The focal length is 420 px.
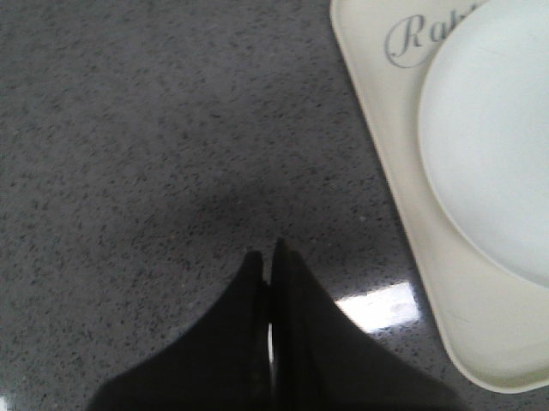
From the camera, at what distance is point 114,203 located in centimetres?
27.0

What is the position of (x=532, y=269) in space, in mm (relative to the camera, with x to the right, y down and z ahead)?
(143, 46, 237)

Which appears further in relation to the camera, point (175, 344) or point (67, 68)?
point (67, 68)

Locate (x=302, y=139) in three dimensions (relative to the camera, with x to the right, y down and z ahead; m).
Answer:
(0.017, -0.030, 0.269)

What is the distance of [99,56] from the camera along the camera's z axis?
284 mm

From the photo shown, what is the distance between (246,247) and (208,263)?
0.026 meters

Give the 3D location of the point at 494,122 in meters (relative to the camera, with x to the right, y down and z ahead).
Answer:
(0.135, -0.039, 0.260)

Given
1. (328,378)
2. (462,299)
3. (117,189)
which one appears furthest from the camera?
(117,189)

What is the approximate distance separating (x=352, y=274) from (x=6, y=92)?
25.7 cm

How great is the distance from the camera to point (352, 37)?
273mm

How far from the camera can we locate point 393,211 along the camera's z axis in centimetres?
26.1

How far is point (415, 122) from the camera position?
26.5 centimetres

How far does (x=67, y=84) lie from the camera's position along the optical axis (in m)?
0.282

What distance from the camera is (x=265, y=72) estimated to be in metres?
0.276

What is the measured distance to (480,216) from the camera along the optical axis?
9.83 inches

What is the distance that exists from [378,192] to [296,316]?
0.192 metres

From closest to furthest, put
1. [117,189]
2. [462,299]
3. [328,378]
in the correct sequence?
[328,378], [462,299], [117,189]

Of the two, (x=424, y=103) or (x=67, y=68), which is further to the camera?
(x=67, y=68)

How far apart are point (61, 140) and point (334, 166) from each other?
0.178m

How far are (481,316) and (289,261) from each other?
19.0cm

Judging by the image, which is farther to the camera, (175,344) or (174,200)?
(174,200)

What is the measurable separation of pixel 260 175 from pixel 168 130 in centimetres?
6.7

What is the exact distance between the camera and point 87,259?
0.871ft
